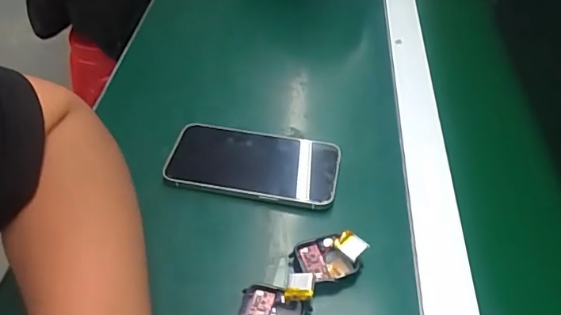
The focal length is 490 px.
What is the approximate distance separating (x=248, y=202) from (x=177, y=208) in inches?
2.28

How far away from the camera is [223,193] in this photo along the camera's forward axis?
40.5cm

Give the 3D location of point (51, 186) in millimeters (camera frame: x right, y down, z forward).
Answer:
(-138, 17, 294)

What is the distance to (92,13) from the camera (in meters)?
1.040

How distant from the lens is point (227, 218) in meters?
0.389

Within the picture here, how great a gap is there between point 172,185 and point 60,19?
0.890m

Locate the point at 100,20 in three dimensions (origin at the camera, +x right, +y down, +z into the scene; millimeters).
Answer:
(-386, -292, 1043)

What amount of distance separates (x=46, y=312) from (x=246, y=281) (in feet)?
0.444

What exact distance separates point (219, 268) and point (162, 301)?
4.5cm

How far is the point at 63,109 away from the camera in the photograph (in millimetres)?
331

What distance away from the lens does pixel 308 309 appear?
0.333m

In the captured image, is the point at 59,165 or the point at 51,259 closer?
the point at 51,259

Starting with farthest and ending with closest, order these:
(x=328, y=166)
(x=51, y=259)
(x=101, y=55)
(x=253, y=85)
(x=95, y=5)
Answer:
1. (x=101, y=55)
2. (x=95, y=5)
3. (x=253, y=85)
4. (x=328, y=166)
5. (x=51, y=259)

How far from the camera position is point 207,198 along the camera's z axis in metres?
0.405

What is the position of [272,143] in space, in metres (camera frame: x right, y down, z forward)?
(-0.007, -0.012, 0.435)

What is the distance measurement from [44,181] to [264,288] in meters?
0.158

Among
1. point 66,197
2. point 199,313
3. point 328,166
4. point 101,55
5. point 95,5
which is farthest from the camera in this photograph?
point 101,55

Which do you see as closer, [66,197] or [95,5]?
[66,197]

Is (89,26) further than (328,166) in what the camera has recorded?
Yes

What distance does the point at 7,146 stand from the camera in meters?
0.288

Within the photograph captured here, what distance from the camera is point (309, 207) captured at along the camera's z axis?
394 mm

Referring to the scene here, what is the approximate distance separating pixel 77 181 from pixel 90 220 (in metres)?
0.029

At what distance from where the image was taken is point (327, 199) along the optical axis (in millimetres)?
392
